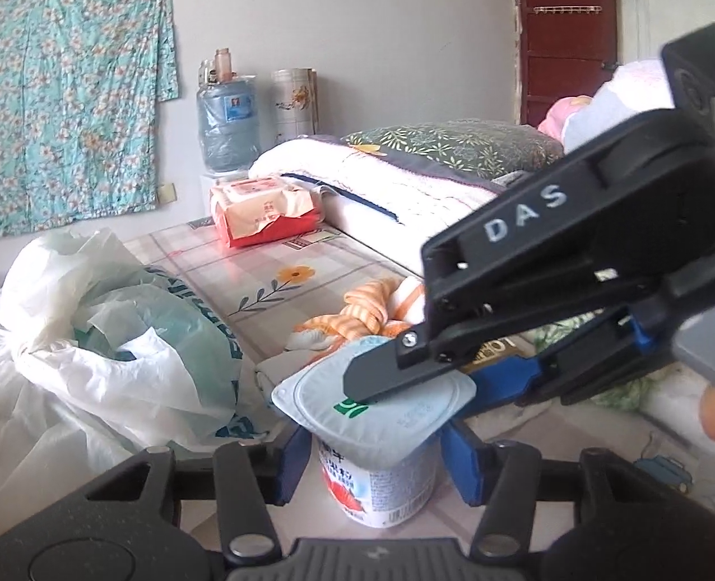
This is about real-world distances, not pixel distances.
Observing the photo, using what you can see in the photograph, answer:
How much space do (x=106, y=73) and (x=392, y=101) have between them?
1508mm

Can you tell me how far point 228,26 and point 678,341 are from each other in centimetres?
208.0

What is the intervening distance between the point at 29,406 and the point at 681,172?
231 millimetres

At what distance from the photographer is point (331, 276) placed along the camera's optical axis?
0.394 meters

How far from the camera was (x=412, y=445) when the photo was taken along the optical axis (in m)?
0.122

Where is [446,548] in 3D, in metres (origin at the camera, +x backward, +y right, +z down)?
(-0.057, 0.014, 0.041)

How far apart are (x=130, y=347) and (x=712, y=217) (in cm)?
20.8

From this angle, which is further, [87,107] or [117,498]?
[87,107]

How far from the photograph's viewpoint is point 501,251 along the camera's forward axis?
0.089m

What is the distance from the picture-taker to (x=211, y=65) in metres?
1.541

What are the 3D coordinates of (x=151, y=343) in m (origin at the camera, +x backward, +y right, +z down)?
(-0.168, -0.090, 0.022)

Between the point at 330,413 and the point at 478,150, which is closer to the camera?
the point at 330,413

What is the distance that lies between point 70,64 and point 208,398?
74.84 inches

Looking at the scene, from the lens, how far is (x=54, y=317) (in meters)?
0.166

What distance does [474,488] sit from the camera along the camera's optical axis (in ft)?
0.310

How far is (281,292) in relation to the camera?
37.5 cm

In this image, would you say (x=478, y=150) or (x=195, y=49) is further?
(x=195, y=49)

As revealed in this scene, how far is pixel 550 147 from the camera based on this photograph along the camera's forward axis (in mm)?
728

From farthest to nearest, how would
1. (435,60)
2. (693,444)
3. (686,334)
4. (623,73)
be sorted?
(435,60)
(623,73)
(693,444)
(686,334)

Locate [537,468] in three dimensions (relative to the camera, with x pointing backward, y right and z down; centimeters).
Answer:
(-8.0, 3.9, 3.8)

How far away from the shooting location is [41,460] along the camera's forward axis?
0.403ft

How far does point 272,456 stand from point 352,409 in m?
0.038

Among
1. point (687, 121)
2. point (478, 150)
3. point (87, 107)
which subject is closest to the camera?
point (687, 121)
